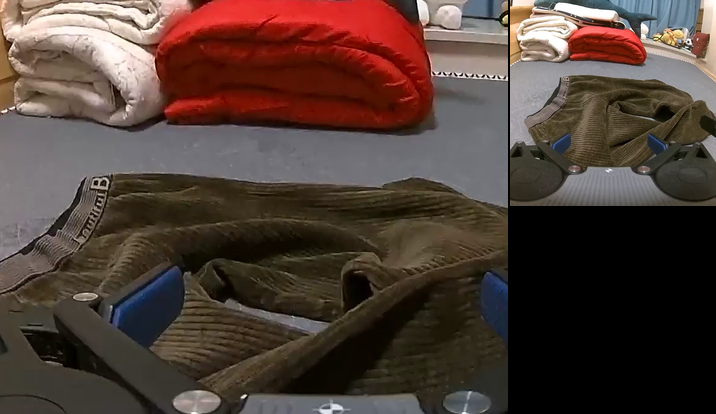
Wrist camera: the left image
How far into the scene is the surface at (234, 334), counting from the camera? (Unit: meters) Looks like 0.355 meters.
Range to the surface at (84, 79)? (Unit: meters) It's about 1.091 meters away.
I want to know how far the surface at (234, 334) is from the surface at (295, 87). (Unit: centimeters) About 66.4 centimeters.
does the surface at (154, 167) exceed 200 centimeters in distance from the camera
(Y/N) N.
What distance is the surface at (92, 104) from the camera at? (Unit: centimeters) The depth is 109.3 centimeters.
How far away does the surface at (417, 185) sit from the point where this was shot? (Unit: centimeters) The depth is 55.8 centimeters.
